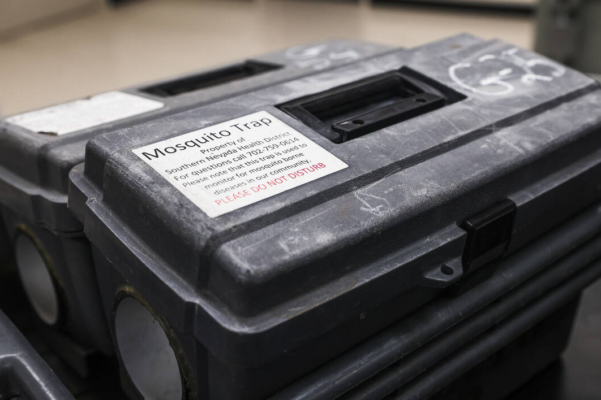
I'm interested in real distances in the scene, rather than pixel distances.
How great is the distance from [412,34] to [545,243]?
8.95 ft

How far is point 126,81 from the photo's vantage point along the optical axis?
9.13 feet

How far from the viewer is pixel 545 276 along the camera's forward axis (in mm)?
604

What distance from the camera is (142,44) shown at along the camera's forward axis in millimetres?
3217

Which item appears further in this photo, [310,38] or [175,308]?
[310,38]

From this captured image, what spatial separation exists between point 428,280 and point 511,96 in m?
0.22

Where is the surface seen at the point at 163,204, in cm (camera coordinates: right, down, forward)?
(-9, 0, 45)

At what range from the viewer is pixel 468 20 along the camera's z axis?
10.9 ft

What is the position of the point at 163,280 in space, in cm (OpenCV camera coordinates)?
(-9, 5, 44)

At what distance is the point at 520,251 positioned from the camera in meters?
0.59

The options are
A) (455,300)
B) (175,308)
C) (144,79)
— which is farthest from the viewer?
(144,79)

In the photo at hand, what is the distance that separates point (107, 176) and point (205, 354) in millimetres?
149

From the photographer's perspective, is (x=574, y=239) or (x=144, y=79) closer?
(x=574, y=239)

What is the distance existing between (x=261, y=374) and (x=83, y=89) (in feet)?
8.14

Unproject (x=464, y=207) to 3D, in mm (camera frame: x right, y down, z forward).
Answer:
(125, 5, 514)

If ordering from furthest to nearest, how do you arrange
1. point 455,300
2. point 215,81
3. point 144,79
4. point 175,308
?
point 144,79, point 215,81, point 455,300, point 175,308

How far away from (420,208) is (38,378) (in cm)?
30

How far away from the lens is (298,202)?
1.53ft

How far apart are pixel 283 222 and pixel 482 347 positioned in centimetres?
22

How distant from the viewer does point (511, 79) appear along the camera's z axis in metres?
0.65

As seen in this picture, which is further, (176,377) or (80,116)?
(80,116)

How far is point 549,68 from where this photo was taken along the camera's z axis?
2.20ft

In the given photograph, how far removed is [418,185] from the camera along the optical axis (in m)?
0.50
